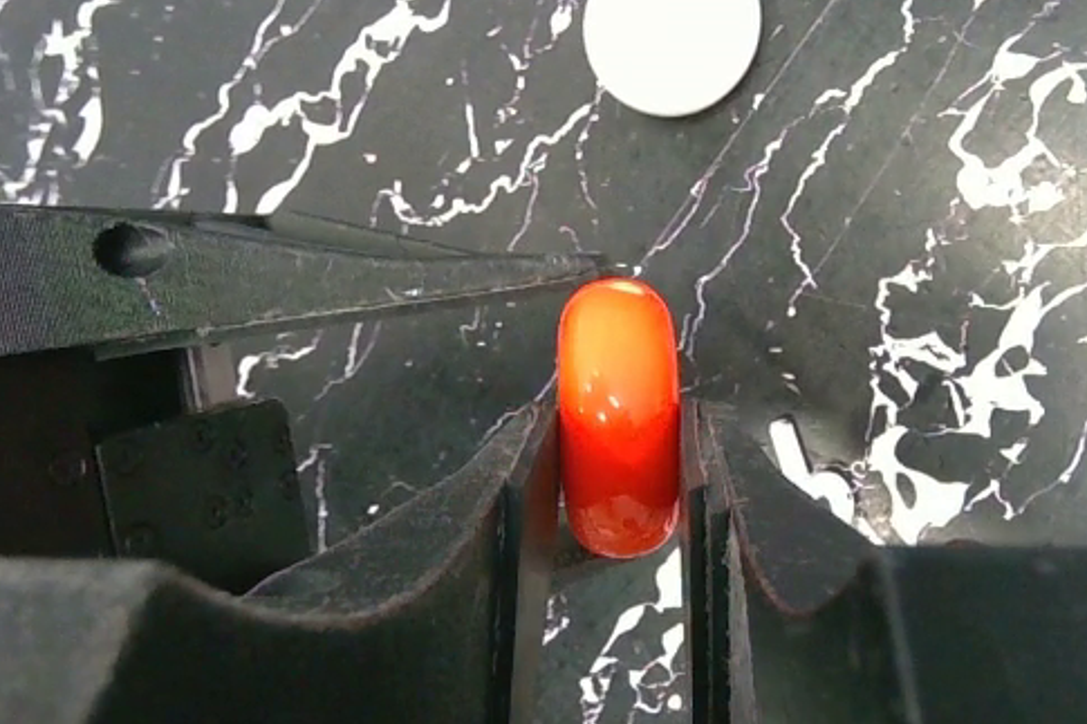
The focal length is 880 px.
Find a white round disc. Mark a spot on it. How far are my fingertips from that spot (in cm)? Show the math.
Where the fingertips would meet: pixel (621, 419), depth: about 14.9 cm
White round disc: pixel (669, 23), depth: about 23.8 cm
Forward = object depth - fingertip depth = 23.8 - 14.9 = 8.9 cm
Right of the fingertips: about 0.8 cm
Down from the fingertips: about -9.7 cm
Total distance = sqrt(forward^2 + right^2 + down^2) = sqrt(8.9^2 + 0.8^2 + (-9.7)^2) = 13.2 cm
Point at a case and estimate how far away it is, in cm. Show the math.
Location: (617, 379)
Opposite edges: (614, 278), (625, 556)
Apparent size = sqrt((625 - 614)^2 + (556 - 278)^2) = 278 px
Physical size: about 4.8 cm
Distance from the camera = focal length * physical size / apparent size = 880 * 4.8 / 278 = 15.2 cm
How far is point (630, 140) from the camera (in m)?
0.26
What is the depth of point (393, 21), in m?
0.29
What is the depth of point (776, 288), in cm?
24.3
